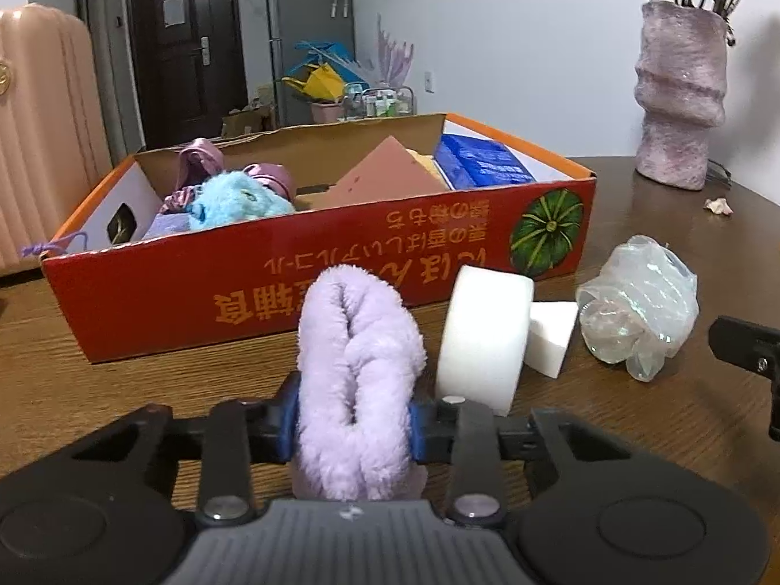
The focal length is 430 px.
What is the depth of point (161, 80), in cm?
382.9
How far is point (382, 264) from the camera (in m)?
0.227
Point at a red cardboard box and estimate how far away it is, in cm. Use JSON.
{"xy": [252, 289], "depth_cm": 21.5}
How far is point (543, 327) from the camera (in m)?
0.192
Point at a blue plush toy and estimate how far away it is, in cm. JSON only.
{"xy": [235, 200], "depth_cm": 23.0}
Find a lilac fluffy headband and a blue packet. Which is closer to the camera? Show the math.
Lilac fluffy headband: pixel (355, 352), depth ≈ 13.4 cm
Blue packet: pixel (482, 163), depth ≈ 25.2 cm
Compare the depths: 13.4 < 25.2
Closer: lilac fluffy headband
